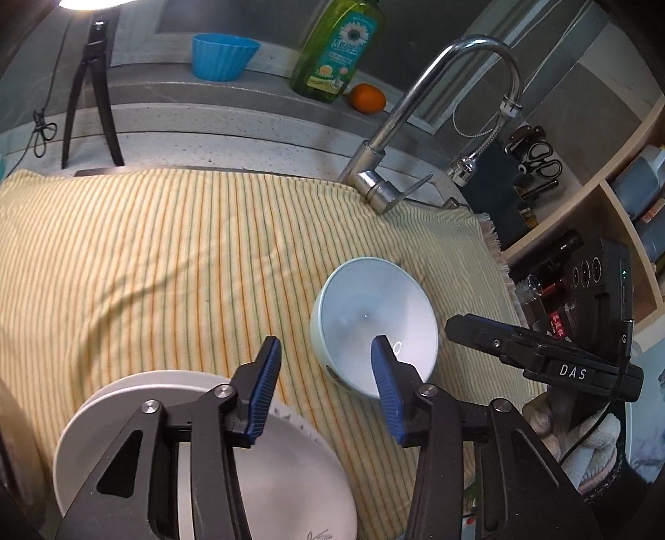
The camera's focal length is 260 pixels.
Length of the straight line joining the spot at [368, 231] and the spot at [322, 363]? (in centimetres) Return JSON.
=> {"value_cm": 19.5}
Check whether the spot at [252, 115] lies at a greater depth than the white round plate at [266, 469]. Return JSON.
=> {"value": true}
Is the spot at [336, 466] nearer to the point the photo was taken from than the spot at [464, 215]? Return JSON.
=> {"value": true}
